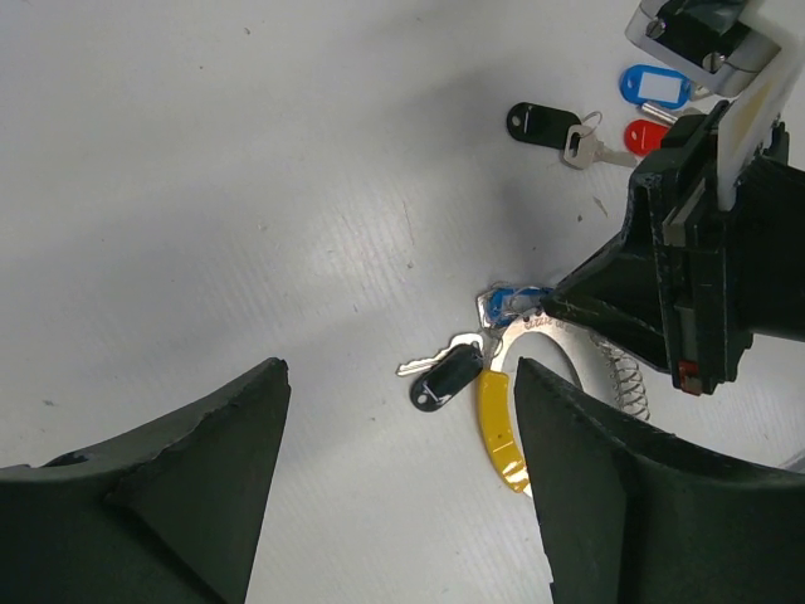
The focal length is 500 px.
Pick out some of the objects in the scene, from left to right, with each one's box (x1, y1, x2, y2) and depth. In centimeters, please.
silver key: [396, 333, 484, 378], 28.3 cm
black key tag: [410, 345, 483, 413], 28.5 cm
yellow curved handle: [478, 370, 530, 493], 29.7 cm
blue key tag: [487, 287, 551, 328], 28.9 cm
black key tag: [507, 103, 581, 150], 28.5 cm
silver key: [564, 125, 638, 170], 29.4 cm

